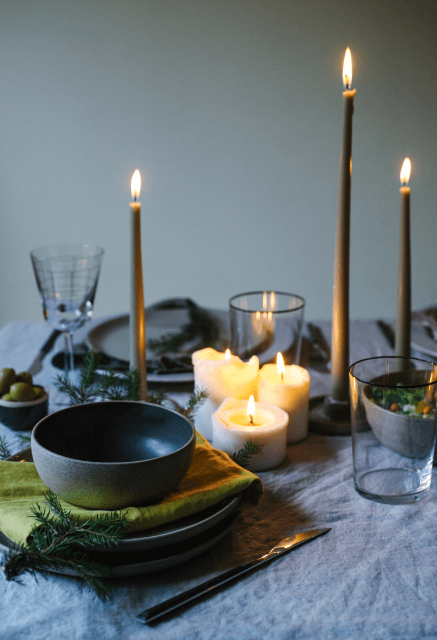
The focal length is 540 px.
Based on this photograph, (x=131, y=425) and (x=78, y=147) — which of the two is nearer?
(x=131, y=425)

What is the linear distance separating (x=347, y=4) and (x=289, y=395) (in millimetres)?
1464

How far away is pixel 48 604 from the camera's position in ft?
1.17

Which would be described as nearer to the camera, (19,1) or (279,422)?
(279,422)

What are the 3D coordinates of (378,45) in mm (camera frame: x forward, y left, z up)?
(1618, -481, 823)

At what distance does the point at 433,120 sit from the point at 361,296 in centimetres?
60

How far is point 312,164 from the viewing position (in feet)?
5.77

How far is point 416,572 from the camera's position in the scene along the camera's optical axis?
392 millimetres

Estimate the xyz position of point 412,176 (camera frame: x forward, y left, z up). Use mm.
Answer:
(1723, -619, 459)

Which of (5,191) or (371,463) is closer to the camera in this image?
(371,463)

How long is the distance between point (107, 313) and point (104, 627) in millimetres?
1655

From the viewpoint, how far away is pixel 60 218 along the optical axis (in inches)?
74.1

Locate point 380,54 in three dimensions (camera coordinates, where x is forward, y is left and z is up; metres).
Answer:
(1.62, -0.49, 0.80)

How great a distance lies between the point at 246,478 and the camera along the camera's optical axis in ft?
1.43

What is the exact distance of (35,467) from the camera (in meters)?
0.45

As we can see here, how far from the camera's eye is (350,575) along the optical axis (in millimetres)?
388

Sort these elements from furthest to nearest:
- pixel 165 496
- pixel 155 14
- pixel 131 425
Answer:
pixel 155 14 → pixel 131 425 → pixel 165 496

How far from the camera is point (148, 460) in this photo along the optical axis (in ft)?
1.25

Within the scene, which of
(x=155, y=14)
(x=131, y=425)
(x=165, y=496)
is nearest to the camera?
(x=165, y=496)

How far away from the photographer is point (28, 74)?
5.75 ft

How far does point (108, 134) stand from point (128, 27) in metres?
0.33

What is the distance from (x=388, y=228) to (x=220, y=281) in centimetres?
59

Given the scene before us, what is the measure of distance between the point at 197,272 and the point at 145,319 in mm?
872
